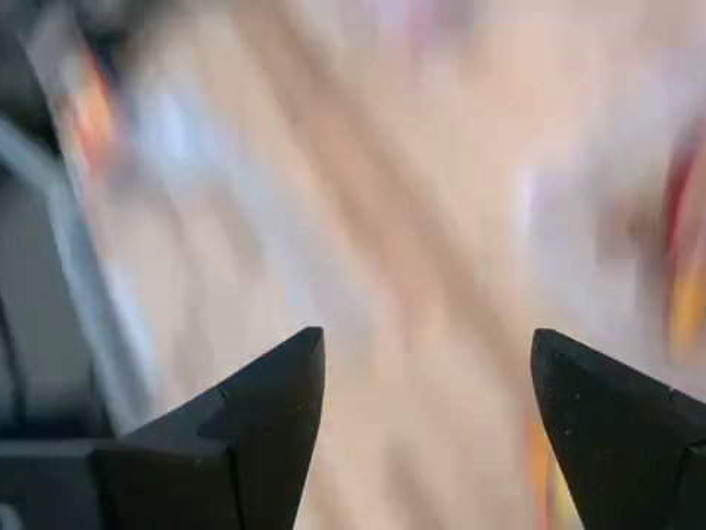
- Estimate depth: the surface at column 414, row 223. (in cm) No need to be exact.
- 41 centimetres.
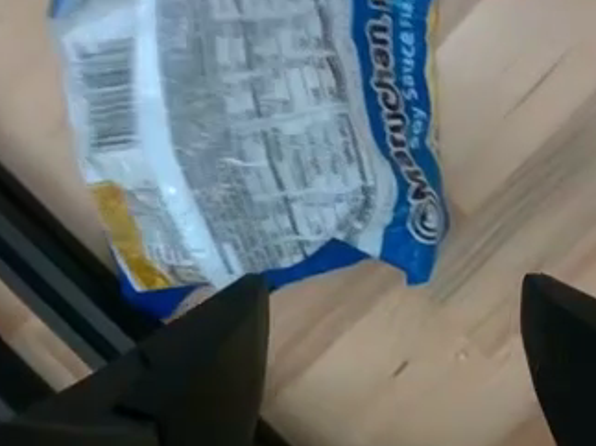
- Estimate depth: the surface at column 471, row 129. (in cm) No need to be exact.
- 19 centimetres.
